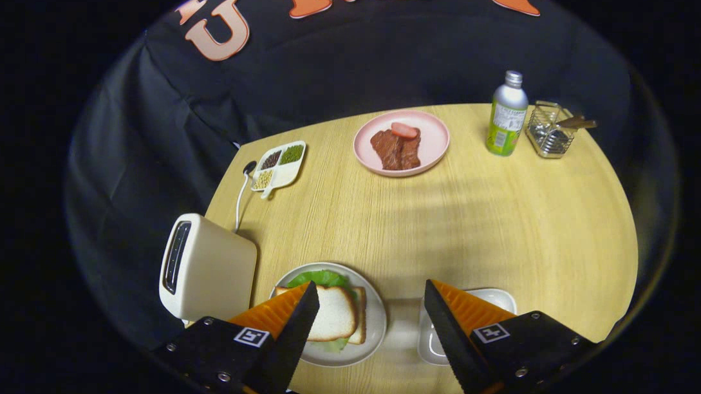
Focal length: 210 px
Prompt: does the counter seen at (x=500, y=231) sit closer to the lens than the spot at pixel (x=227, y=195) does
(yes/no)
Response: Yes.

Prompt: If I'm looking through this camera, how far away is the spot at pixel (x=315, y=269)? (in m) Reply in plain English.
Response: The distance between the lens and the spot at pixel (x=315, y=269) is 0.316 m.

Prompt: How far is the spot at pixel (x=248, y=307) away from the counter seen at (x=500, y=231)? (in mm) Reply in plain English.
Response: Between the spot at pixel (x=248, y=307) and the counter seen at (x=500, y=231), the distance is 484 mm.

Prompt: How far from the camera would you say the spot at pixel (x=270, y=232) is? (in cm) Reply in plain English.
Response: From the lens, the spot at pixel (x=270, y=232) is about 42.7 cm away.

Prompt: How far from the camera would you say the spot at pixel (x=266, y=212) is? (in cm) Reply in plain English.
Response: Along the camera's viewing axis, the spot at pixel (x=266, y=212) is 46.6 cm out.

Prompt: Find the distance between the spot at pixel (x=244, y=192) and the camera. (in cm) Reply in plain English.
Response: Along the camera's viewing axis, the spot at pixel (x=244, y=192) is 55.0 cm out.

